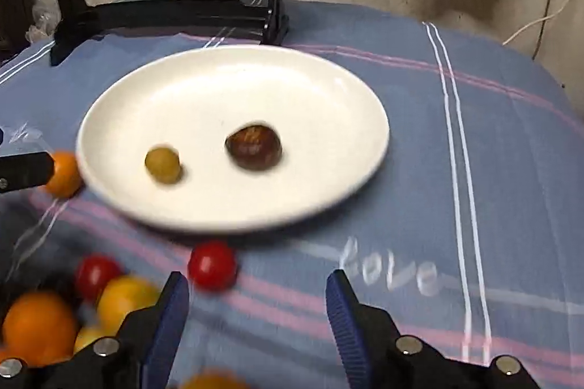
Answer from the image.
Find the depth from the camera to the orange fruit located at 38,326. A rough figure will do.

Roughly 15 cm.

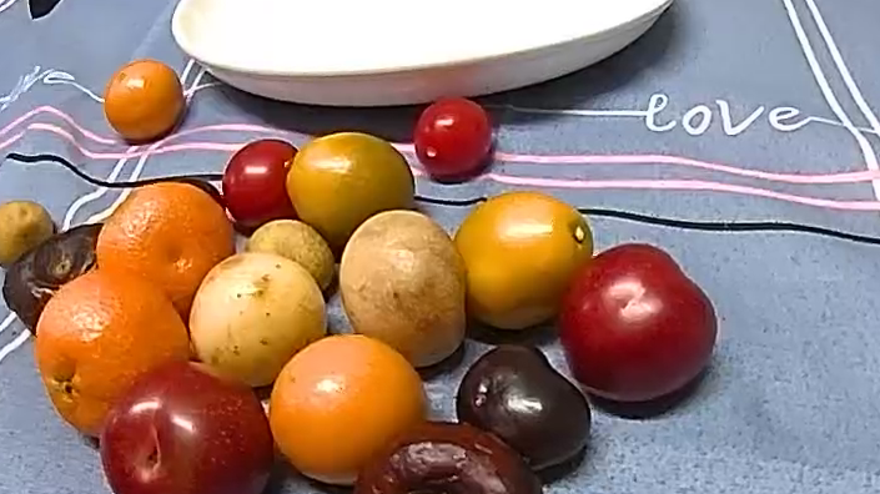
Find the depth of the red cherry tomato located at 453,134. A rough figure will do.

Roughly 27 cm.

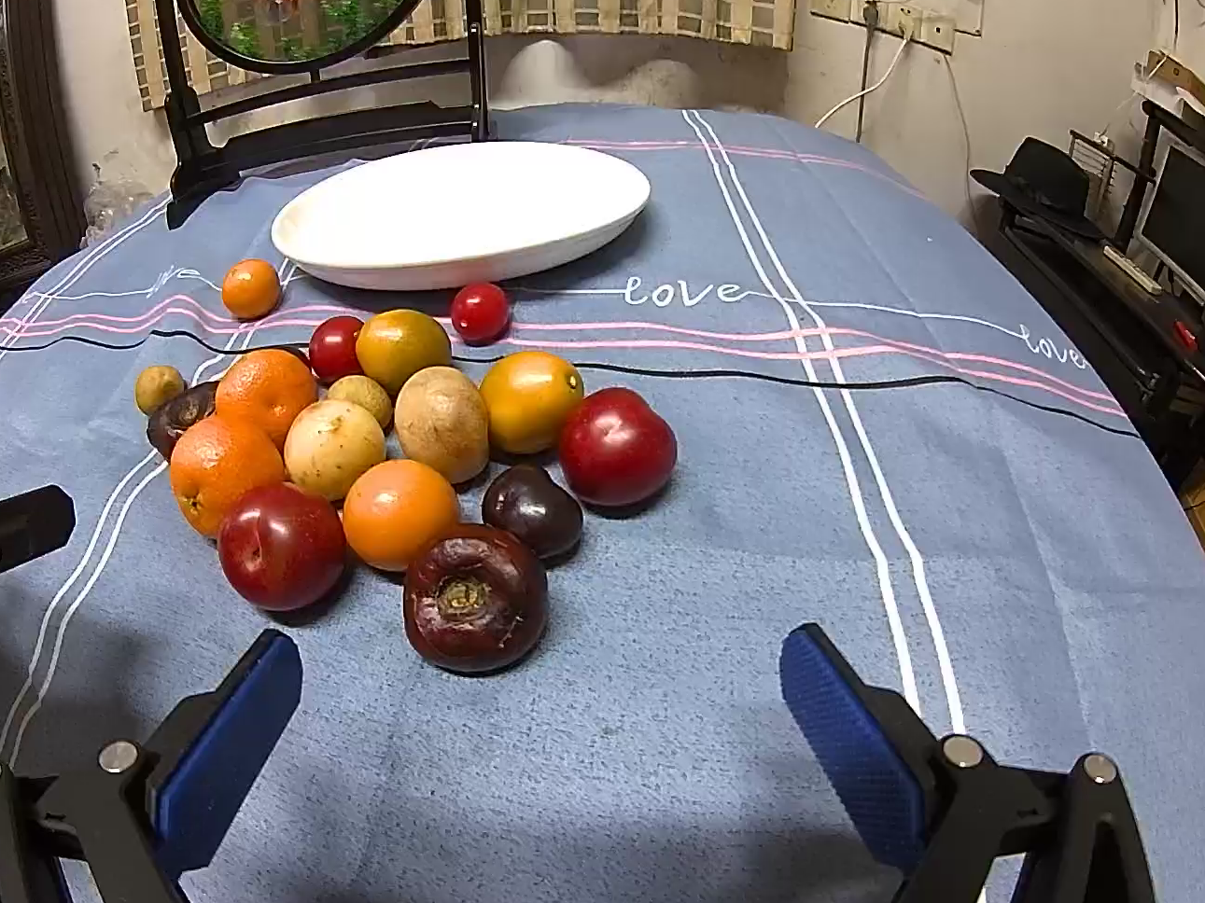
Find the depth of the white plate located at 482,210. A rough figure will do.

Roughly 39 cm.

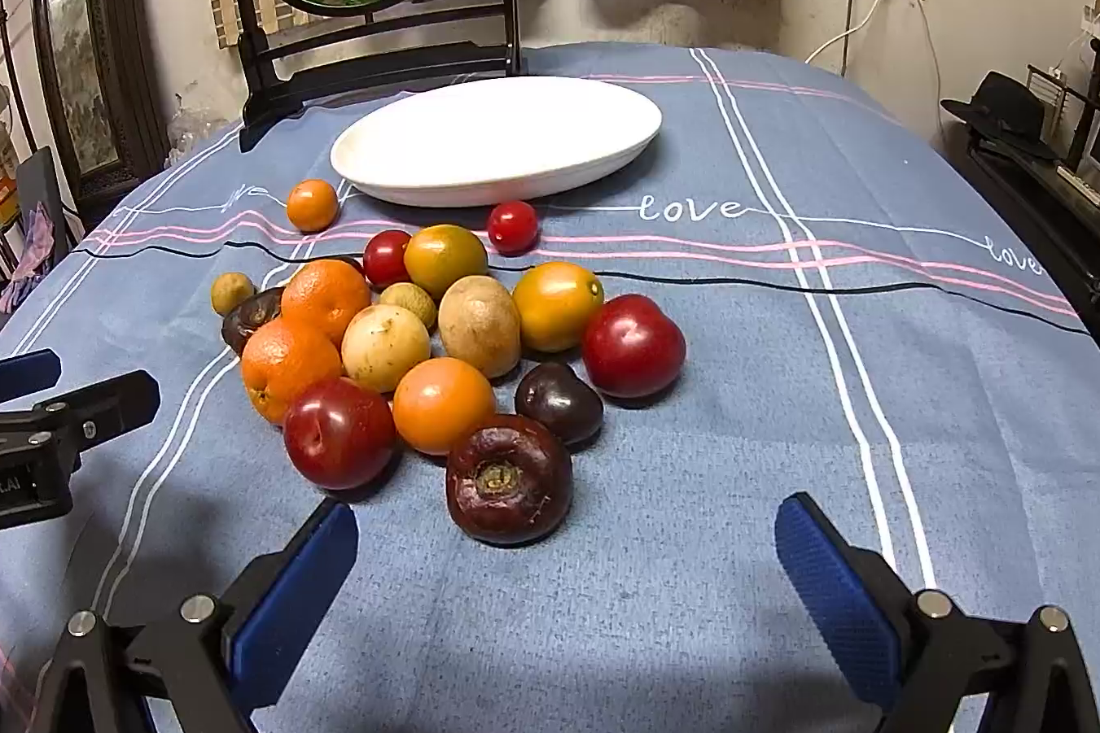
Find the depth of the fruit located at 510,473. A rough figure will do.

Roughly 15 cm.

